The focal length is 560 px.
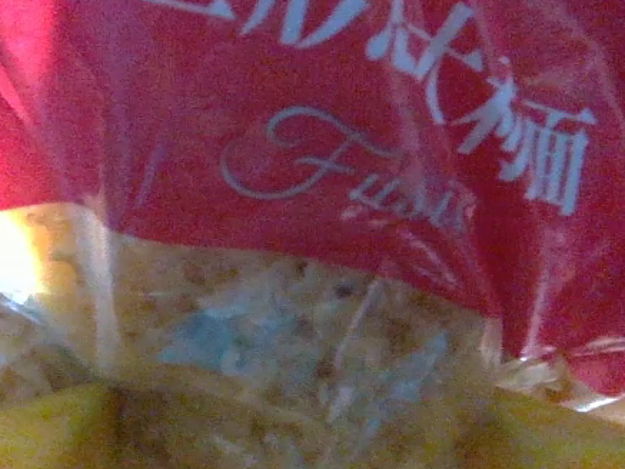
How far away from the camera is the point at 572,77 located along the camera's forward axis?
0.223ft

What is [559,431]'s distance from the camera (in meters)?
0.075

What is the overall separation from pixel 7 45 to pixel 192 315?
3.9cm

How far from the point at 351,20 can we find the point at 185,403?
55 mm

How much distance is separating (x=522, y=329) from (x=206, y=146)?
0.166 feet

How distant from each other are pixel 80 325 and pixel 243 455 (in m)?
0.029

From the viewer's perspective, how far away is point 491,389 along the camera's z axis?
81mm

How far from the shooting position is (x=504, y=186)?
71 millimetres

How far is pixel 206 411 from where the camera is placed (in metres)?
0.077

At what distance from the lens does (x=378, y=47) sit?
62 millimetres

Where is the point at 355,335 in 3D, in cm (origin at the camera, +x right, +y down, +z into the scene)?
(0.6, 1.3, 7.4)

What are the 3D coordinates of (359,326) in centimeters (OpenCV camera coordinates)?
(0.6, 1.2, 7.4)

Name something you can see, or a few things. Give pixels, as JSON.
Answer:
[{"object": "clear pasta window", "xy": [296, 82]}]

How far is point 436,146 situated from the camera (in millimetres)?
68

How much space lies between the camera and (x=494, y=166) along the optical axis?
7.0 centimetres
